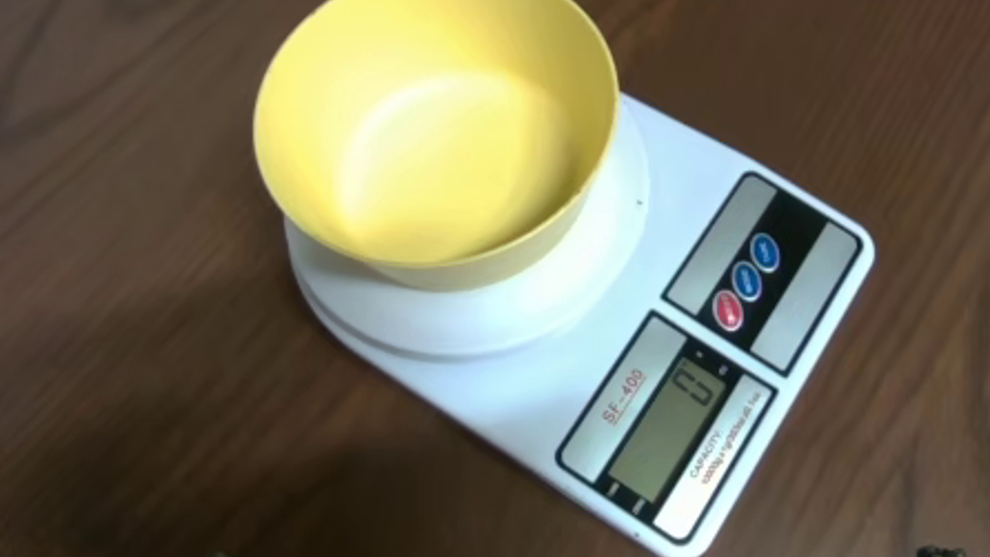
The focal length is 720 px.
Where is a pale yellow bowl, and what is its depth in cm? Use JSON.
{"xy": [436, 100], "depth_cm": 28.0}
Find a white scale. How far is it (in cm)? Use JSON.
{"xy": [618, 365], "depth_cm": 26.4}
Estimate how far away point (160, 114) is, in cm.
34.0
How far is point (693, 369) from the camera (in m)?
0.265
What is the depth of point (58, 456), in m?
0.283
